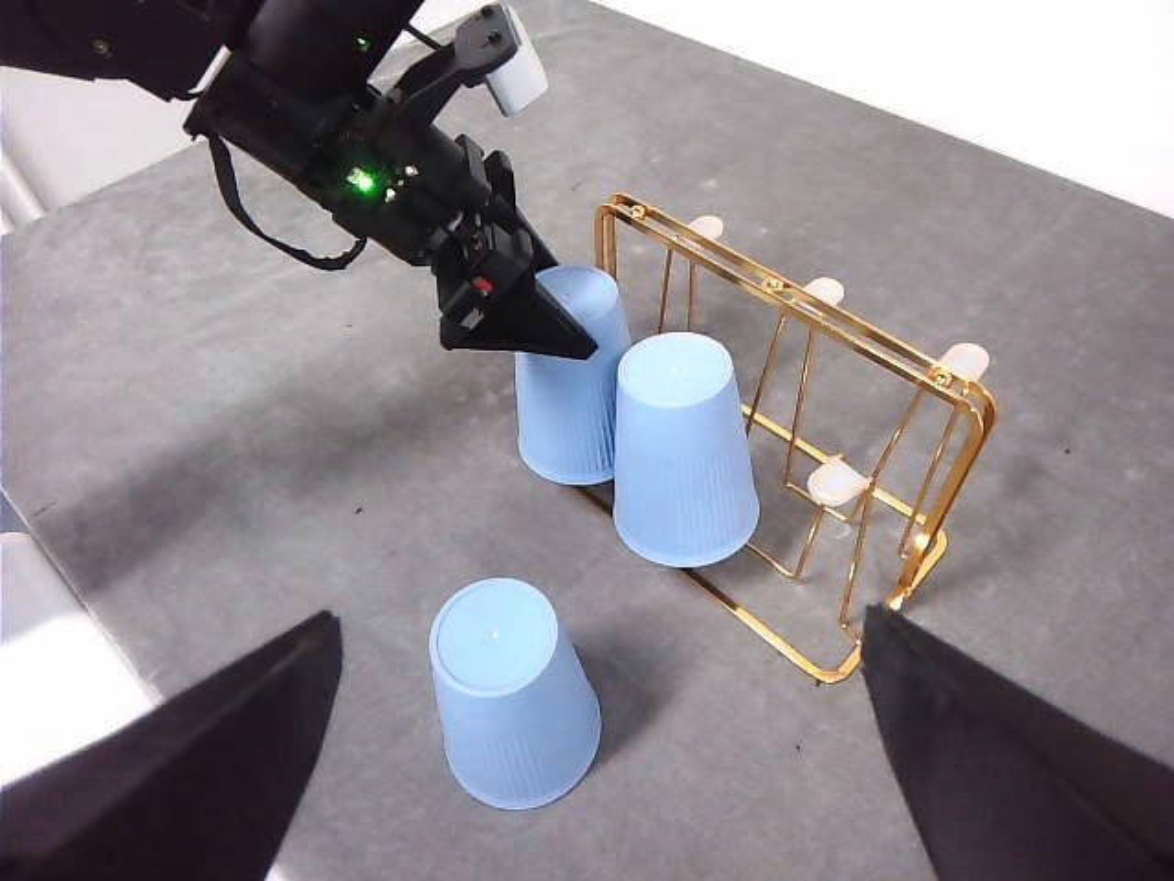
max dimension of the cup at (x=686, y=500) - 125 millimetres
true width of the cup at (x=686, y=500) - 66 millimetres
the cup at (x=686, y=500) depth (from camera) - 418 millimetres
